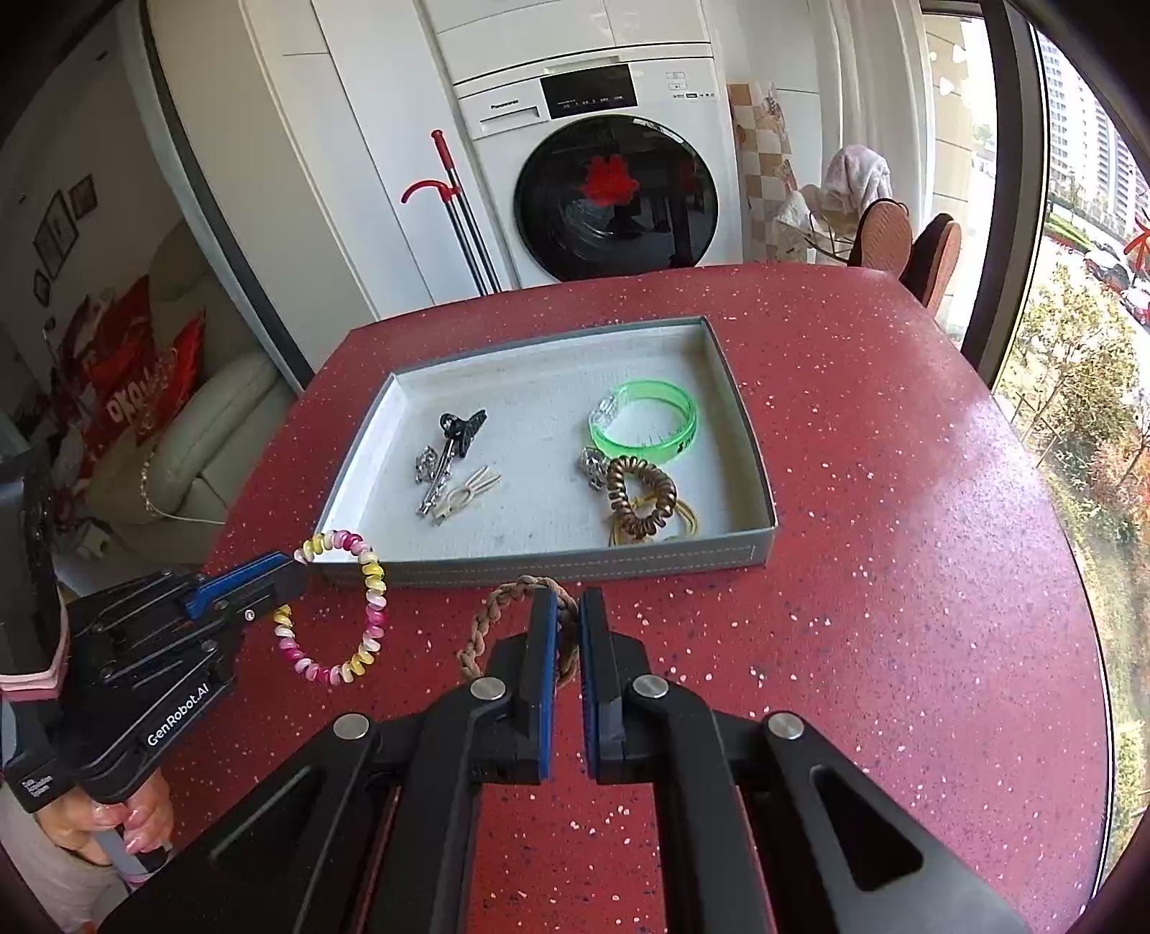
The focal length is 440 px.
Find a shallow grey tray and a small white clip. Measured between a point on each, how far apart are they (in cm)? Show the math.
Shallow grey tray: pixel (540, 523), depth ≈ 27.6 cm
Small white clip: pixel (485, 478), depth ≈ 31.1 cm
Offset across the image ≈ 5.0 cm
Depth offset = 31.1 − 27.6 = 3.5 cm
Total distance = √(offset across the image² + depth offset²) = √(5.0² + 3.5²) = 6.1 cm
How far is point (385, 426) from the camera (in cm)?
37.1
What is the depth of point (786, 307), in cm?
37.6
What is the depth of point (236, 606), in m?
0.142
